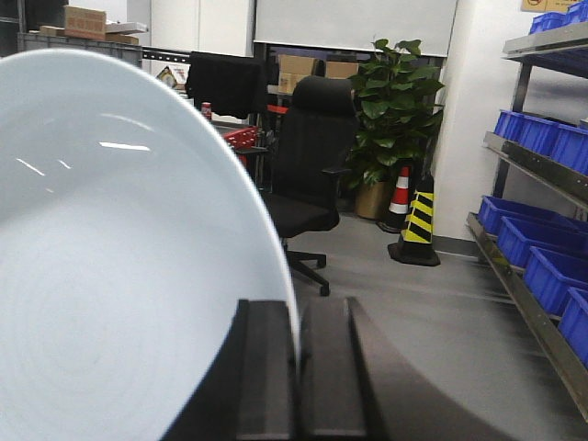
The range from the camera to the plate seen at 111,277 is 0.16 metres.
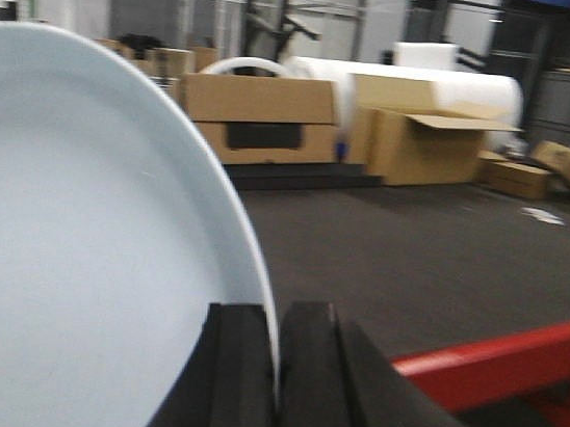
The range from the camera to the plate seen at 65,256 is 0.16 metres.
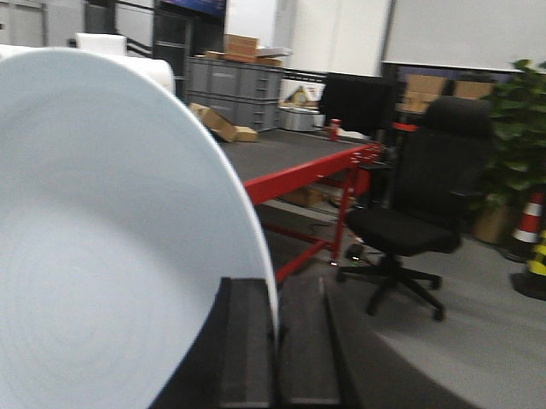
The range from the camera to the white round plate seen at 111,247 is 0.16 metres.
